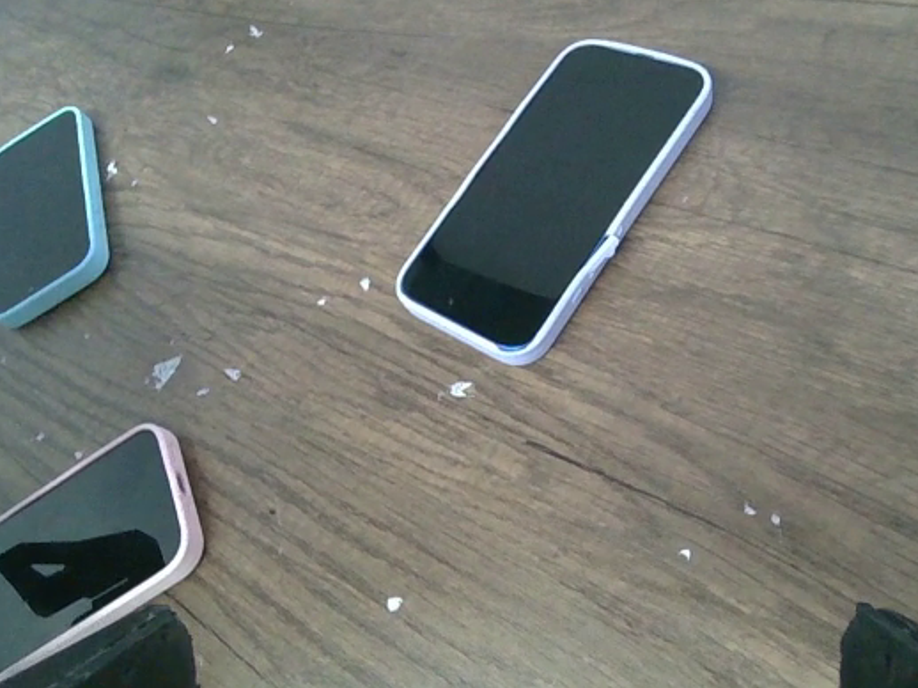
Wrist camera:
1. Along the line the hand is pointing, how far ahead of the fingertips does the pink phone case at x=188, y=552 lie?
About 15.3 centimetres.
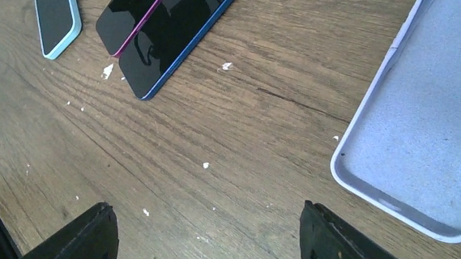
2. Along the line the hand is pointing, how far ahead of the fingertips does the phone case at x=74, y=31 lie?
About 33.9 centimetres.
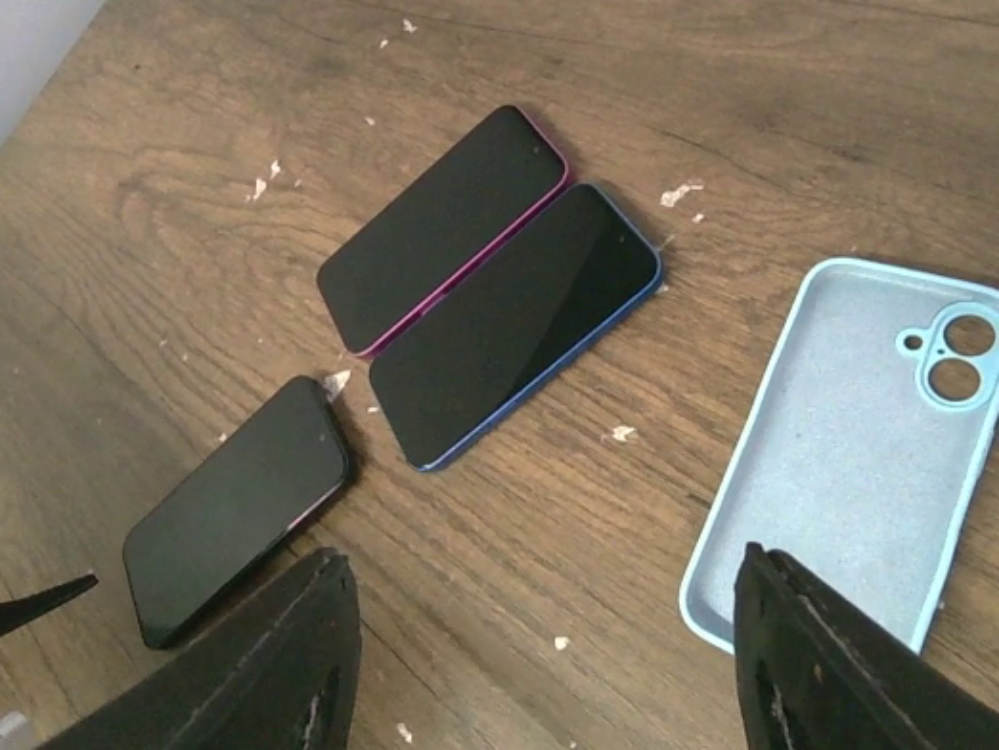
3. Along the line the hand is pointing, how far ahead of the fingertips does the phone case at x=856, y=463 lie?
About 15.0 centimetres.
